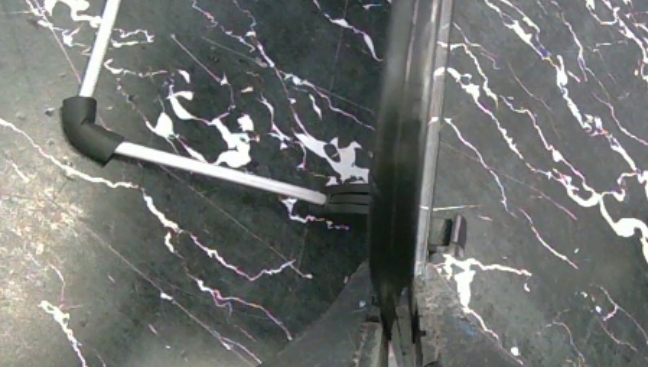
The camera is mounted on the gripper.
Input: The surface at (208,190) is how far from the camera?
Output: roughly 10.1 inches
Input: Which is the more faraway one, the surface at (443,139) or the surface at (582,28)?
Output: the surface at (582,28)
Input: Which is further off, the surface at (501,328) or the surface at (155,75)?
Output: the surface at (501,328)
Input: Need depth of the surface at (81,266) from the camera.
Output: roughly 9.0 inches
